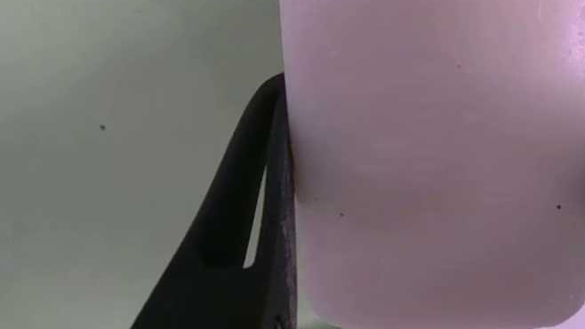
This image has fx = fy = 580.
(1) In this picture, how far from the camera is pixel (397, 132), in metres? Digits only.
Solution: 0.110
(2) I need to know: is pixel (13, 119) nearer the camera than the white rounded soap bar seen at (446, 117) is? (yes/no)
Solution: no
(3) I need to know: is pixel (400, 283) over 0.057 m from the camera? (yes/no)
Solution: yes
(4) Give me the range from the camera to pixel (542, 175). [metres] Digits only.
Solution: 0.106
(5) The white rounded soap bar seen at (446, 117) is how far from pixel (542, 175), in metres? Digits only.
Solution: 0.022
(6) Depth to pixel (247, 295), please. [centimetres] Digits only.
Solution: 8.4
